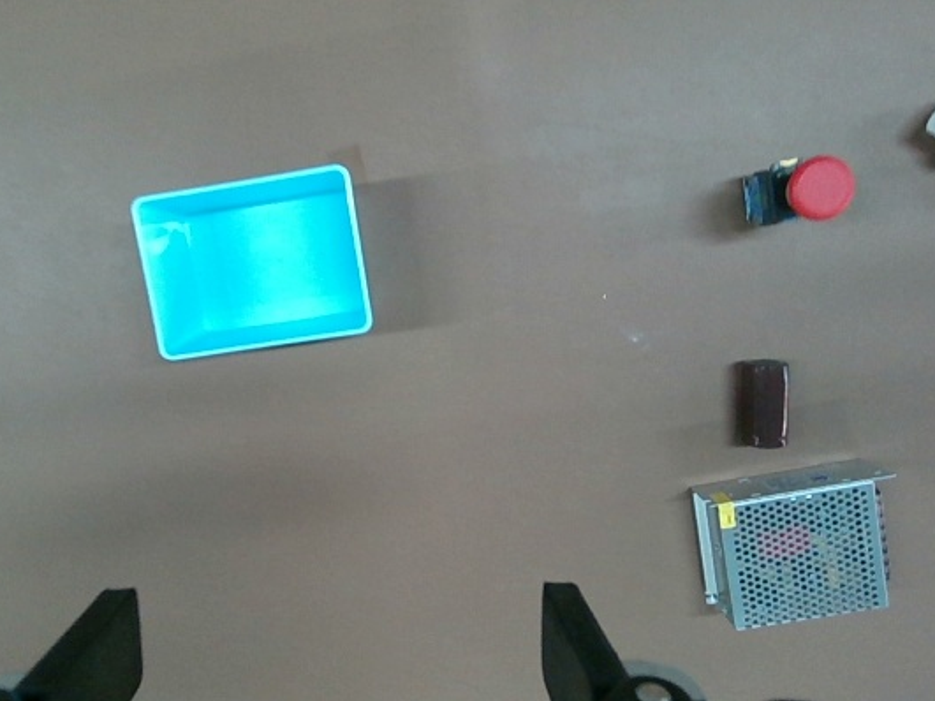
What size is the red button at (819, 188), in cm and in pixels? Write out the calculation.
Physical size ≈ 3.9 cm
Opposite edges: (786, 188), (854, 188)
Apparent size = 854 − 786 = 68 px
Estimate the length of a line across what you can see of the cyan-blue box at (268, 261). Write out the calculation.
Physical size ≈ 15.3 cm
Opposite edges: (146, 282), (360, 247)
Apparent size = √((360 − 146)² + (282 − 247)²) = 217 px
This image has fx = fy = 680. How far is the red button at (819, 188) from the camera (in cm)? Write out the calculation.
Distance from the camera = focal length × physical size / apparent size = 680 × 3.9 / 68 = 39.0 cm
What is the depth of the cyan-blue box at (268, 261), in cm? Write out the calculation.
Distance from the camera = focal length × physical size / apparent size = 680 × 15.3 / 217 = 47.9 cm
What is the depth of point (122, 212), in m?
0.512
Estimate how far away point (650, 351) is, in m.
0.506
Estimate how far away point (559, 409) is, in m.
0.516
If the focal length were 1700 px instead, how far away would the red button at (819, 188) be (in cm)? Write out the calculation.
Distance from the camera = focal length × physical size / apparent size = 1700 × 3.9 / 68 = 97.5 cm
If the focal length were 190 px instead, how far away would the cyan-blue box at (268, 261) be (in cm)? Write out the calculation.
Distance from the camera = focal length × physical size / apparent size = 190 × 15.3 / 217 = 13.4 cm
